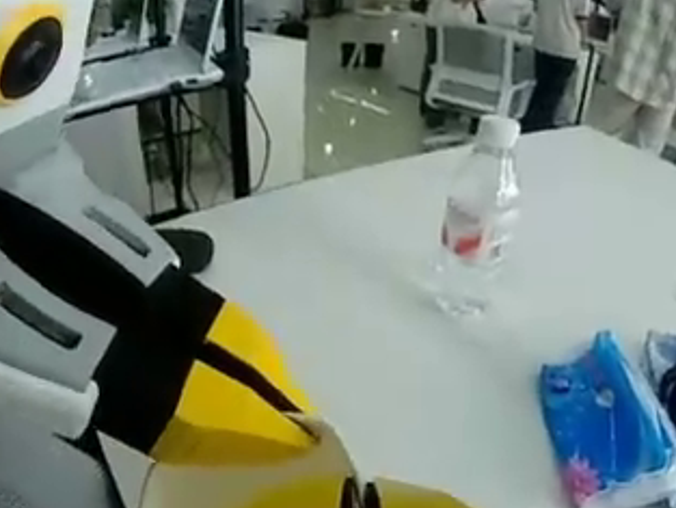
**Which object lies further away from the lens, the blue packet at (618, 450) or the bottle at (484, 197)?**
Farther: the bottle

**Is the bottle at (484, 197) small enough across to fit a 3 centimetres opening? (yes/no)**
no

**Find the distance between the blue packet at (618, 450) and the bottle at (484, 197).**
Around 0.210 metres, point to point.

